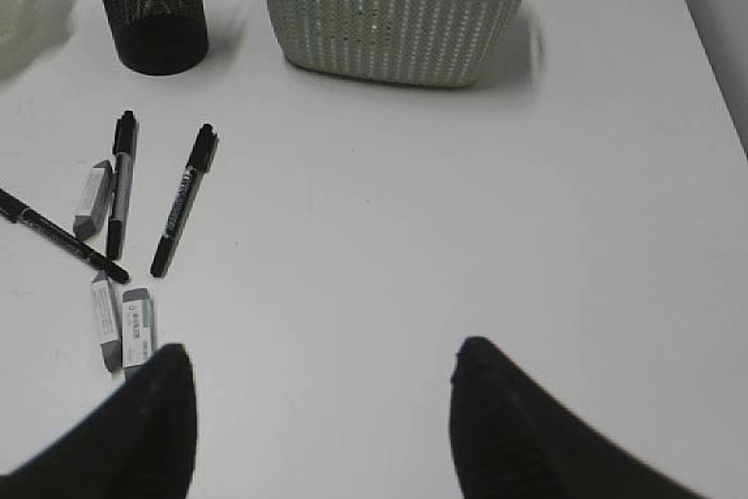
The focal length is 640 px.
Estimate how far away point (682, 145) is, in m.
0.467
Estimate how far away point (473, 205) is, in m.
0.429
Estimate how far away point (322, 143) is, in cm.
46.2
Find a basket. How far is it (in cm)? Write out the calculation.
Position in the image: (411, 28)
Opposite edges: (274, 28), (507, 28)
Apparent size = 507 − 274 = 233 px
True size ≈ 17.2 cm
Depth = focal length × true size / apparent size = 640 × 17.2 / 233 = 47.2 cm
